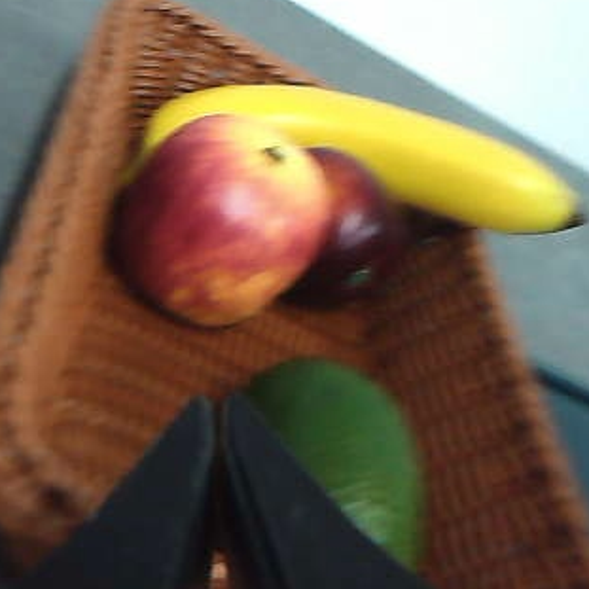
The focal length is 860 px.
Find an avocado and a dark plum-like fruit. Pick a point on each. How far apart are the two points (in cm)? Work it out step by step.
Avocado: pixel (351, 446), depth ~ 23.6 cm
Dark plum-like fruit: pixel (360, 233), depth ~ 34.5 cm
Difference in the image plane ~ 6.0 cm
Depth difference = 34.5 - 23.6 = 10.9 cm
Total distance = sqrt(difference in the image plane**2 + depth difference**2) = sqrt(6.0**2 + 10.9**2) = 12.4 cm
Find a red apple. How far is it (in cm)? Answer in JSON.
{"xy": [220, 220], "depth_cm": 28.4}
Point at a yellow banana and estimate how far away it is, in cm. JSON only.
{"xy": [394, 154], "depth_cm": 37.7}
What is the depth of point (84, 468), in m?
0.250
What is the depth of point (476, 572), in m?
0.275
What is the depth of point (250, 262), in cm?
28.9
